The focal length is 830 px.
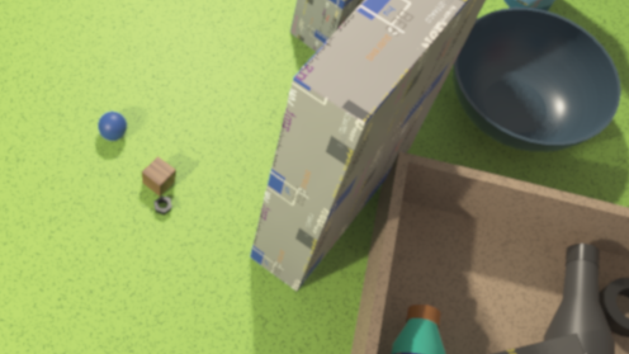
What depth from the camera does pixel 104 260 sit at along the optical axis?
0.779 meters

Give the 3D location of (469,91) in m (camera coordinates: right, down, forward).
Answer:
(0.167, -0.092, 0.935)

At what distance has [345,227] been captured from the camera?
32.58 inches

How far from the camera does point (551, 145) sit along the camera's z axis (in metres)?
0.852

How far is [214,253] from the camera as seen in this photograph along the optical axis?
0.802 meters

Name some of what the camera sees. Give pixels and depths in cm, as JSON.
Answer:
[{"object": "ball", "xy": [112, 126], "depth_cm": 82.0}]

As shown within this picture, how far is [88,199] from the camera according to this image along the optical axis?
80.7 cm

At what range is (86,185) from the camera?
2.671ft

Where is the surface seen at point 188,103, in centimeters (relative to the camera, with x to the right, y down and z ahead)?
(-13.5, -7.9, 88.2)

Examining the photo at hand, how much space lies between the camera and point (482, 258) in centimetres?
84.6

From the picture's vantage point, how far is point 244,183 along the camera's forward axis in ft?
2.774
